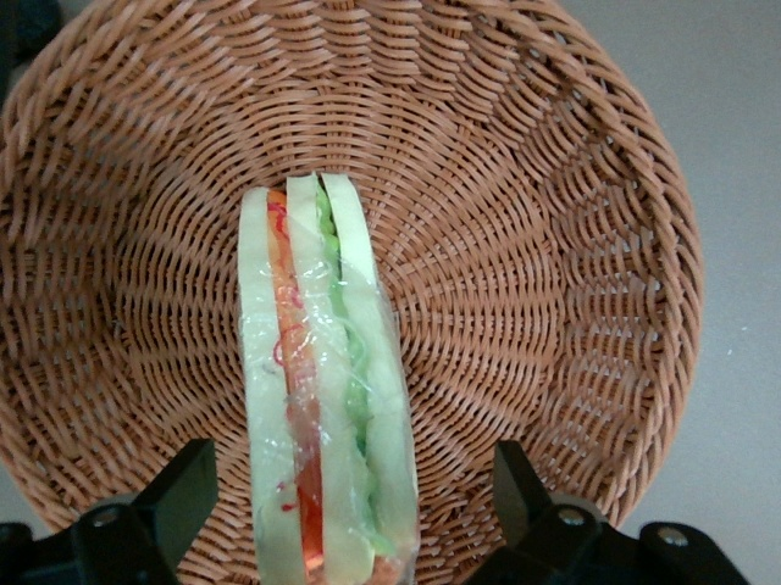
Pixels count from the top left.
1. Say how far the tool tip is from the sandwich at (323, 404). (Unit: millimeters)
31mm
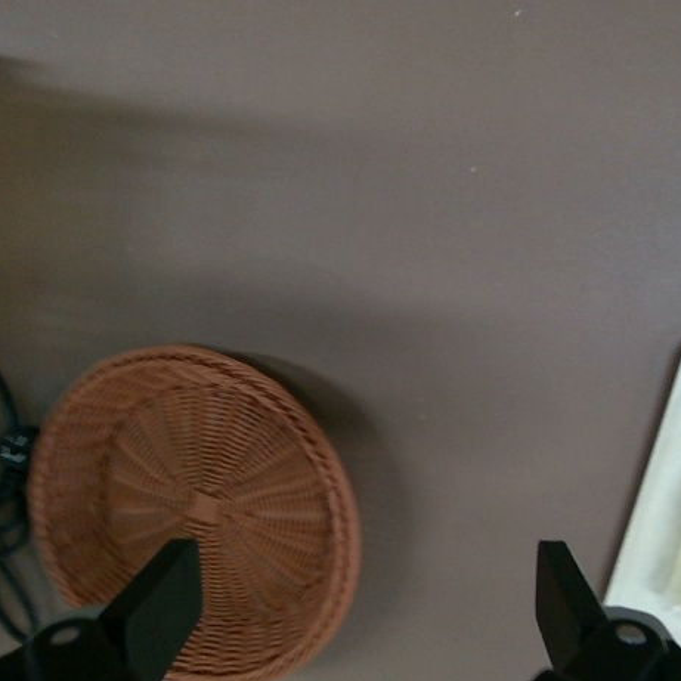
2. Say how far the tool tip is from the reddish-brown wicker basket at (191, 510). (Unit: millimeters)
396mm
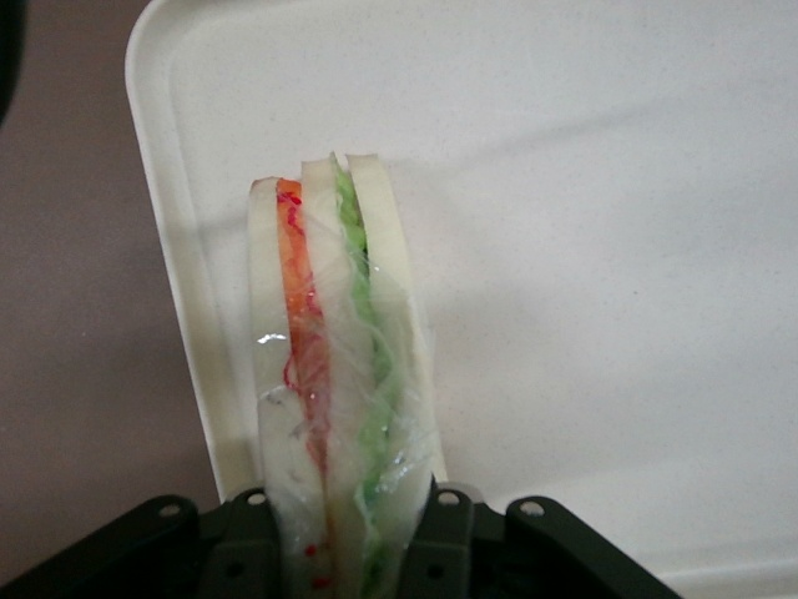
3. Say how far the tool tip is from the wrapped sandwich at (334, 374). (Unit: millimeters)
63mm
